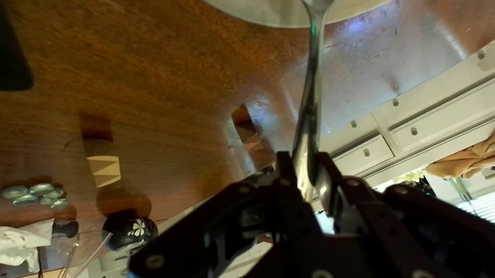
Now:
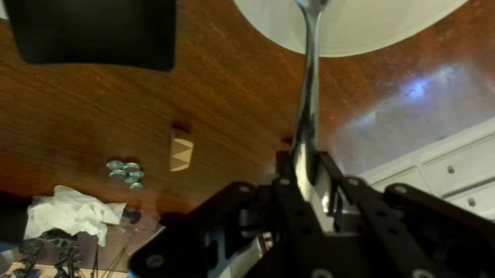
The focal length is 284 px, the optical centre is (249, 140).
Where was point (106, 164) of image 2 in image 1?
[3, 194]
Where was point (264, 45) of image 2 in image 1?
[192, 16]
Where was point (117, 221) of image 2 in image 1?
[47, 242]
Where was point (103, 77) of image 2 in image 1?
out of view
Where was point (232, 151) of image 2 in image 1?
[176, 146]
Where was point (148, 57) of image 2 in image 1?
out of view
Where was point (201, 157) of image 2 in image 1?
[137, 159]
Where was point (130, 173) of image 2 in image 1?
[44, 195]
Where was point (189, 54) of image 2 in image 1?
[68, 43]
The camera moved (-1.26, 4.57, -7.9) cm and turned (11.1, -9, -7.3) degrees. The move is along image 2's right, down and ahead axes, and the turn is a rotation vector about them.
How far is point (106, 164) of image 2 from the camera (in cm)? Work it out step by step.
Same point in image 1: (3, 194)
Lens distortion: small
Corrected for the turn = (3, 194) rotated by (-11.1, 9, 7.3) degrees = (56, 216)
Shift in y = 216 − 164 = 52 px
Pixels from centre = 216 − 140 = 76 px
Depth = (focal length × move down − pixels from centre × move ahead) / shift = (284 × 4.57 − 76 × (-7.9)) / 52 = (1297.88 − (-600.4)) / 52 = 1898.28 / 52 = 36.5 cm
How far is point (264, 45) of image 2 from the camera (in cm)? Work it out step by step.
Same point in image 1: (192, 16)
Lens distortion: small
Corrected for the turn = (192, 16) rotated by (-11.1, 9, 7.3) degrees = (251, 75)
Shift in y = 75 − 45 = 30 px
Pixels from centre = 75 − 140 = -65 px
Depth = (focal length × move down − pixels from centre × move ahead) / shift = (284 × 4.57 − (-65) × (-7.9)) / 30 = (1297.88 − 513.5) / 30 = 784.38 / 30 = 26.1 cm
